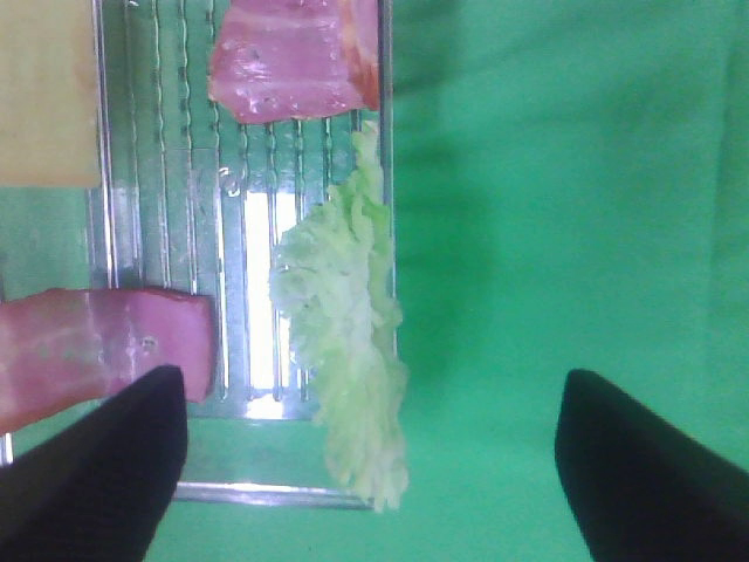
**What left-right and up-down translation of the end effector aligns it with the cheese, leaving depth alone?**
Move 11.1 cm to the left and 6.5 cm up to align with the cheese.

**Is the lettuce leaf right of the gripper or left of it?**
Left, that's it.

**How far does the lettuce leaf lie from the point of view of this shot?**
Roughly 22.2 cm.

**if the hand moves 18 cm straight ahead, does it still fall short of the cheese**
no

